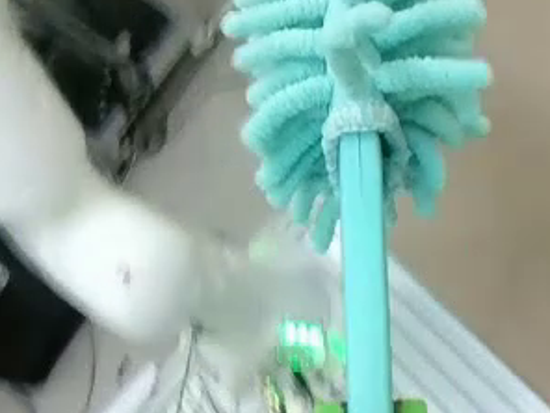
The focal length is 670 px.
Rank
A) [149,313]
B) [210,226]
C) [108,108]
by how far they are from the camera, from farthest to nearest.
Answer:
[108,108] → [210,226] → [149,313]

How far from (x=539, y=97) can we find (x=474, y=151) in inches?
3.53

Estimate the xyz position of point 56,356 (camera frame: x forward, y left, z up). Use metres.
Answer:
(2.284, 0.790, -0.526)

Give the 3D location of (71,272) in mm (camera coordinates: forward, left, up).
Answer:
(591, 186, -58)

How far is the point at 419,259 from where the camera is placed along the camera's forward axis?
26.54 inches

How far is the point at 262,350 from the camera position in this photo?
800 millimetres

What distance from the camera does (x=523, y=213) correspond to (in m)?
0.626

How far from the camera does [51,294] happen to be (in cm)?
213.5

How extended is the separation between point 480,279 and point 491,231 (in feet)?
0.163

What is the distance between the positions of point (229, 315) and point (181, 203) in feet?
4.632

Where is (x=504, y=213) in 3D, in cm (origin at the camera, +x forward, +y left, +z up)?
(63.7, -22.7, -0.5)

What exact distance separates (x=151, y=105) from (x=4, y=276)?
0.792m

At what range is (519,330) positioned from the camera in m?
0.593

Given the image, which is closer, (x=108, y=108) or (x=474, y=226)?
(x=474, y=226)

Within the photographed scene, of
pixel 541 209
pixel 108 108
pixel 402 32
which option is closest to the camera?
pixel 402 32

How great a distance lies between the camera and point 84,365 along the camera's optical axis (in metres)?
2.200

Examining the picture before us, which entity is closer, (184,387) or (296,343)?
(296,343)

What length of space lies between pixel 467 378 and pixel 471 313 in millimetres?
80

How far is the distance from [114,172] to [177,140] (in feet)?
0.925

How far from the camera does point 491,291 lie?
2.034ft

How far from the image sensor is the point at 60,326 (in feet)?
7.328

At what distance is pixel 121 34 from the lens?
2178 millimetres

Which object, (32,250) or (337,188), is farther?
(32,250)
